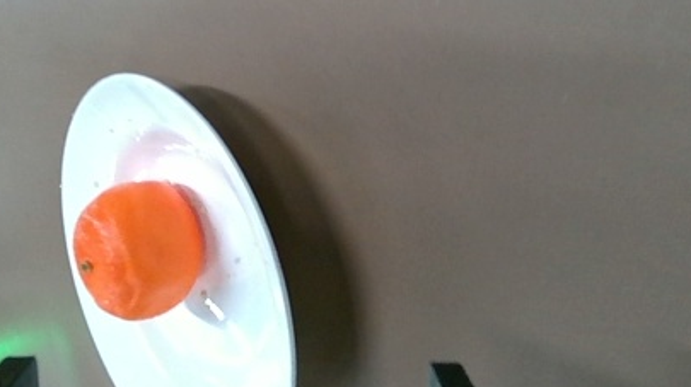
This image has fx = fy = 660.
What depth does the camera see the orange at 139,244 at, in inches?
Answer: 13.2
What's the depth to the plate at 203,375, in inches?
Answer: 15.0
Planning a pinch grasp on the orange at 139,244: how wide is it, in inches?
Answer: 2.6
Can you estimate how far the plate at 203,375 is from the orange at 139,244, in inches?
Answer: 3.9
